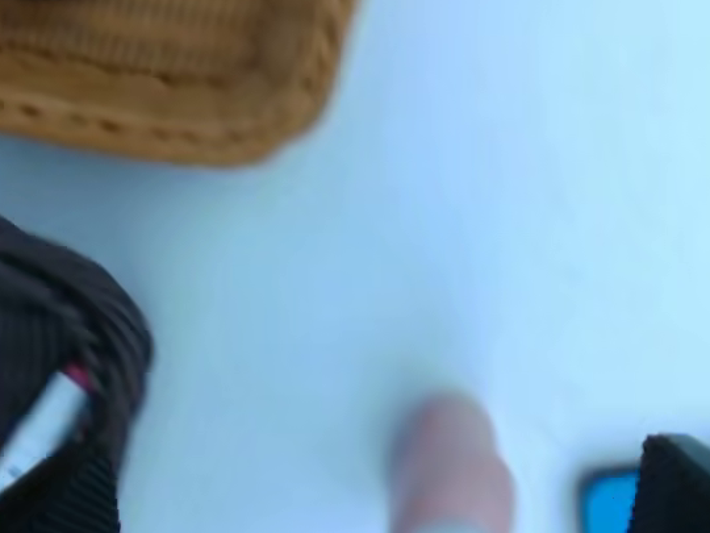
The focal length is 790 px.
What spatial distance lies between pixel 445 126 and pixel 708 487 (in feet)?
0.699

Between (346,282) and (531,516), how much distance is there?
11.6cm

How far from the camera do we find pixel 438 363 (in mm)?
307

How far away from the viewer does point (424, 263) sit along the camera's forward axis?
30.3 centimetres

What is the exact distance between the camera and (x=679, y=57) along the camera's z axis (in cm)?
29.2

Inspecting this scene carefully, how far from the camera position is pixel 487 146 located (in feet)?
0.978

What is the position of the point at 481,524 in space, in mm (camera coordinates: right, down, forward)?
(34, 69, 214)

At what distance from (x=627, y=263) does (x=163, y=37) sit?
0.191 m

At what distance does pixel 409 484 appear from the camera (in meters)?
0.241

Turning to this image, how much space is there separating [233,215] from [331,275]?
44 mm

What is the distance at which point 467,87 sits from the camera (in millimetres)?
297

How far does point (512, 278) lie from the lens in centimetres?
30.2

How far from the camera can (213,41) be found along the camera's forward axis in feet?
0.963

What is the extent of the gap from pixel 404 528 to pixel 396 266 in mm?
111

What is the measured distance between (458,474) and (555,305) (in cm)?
9.7

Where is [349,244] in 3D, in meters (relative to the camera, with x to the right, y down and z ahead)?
(-0.002, -0.009, 0.303)

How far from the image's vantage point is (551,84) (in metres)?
0.296

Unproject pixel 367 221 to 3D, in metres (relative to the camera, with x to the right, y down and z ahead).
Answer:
(0.005, -0.017, 0.302)
